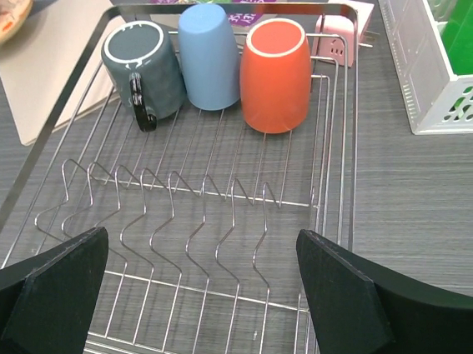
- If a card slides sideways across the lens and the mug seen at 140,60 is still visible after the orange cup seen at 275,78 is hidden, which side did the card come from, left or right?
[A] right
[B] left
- A
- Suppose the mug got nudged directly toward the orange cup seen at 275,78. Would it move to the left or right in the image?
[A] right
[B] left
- A
